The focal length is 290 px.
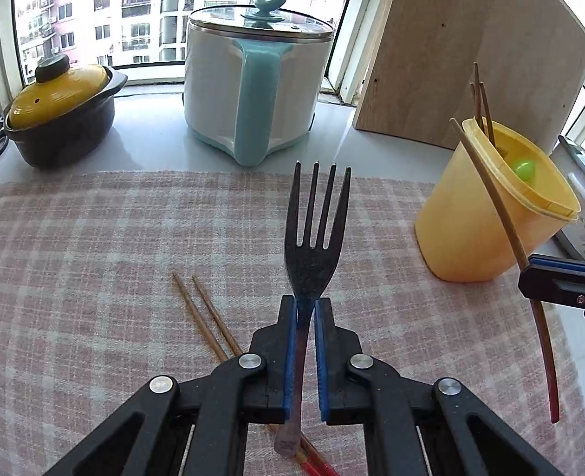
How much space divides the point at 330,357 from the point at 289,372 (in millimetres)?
14

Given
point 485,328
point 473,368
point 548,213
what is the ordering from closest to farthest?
point 548,213, point 473,368, point 485,328

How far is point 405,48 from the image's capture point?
0.317 metres

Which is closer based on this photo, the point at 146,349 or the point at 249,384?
the point at 249,384

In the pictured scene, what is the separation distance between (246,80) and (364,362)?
21.7 centimetres

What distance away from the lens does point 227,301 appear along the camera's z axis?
216mm

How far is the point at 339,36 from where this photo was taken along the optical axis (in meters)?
0.398

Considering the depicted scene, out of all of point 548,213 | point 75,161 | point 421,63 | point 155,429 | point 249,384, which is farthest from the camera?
point 421,63

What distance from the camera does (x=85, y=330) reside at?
173 millimetres

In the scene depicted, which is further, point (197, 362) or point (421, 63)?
point (421, 63)

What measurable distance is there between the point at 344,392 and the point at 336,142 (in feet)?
1.172

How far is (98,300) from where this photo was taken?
189 millimetres

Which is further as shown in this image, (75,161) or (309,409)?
(75,161)

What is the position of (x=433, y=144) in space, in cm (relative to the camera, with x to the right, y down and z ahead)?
(24.9, -16.6, 44.3)

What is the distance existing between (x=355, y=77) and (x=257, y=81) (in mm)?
289

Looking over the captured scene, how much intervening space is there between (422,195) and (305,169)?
156 millimetres

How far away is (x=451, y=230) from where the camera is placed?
233mm

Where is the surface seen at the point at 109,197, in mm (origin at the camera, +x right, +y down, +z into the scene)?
(-188, -40, 248)

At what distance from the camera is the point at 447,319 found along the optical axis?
0.240 meters

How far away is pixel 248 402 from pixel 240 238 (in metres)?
0.195

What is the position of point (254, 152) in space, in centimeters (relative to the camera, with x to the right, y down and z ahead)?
(-3.7, -8.1, 26.2)

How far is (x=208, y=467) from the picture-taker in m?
0.041

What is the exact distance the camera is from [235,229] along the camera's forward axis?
257 mm
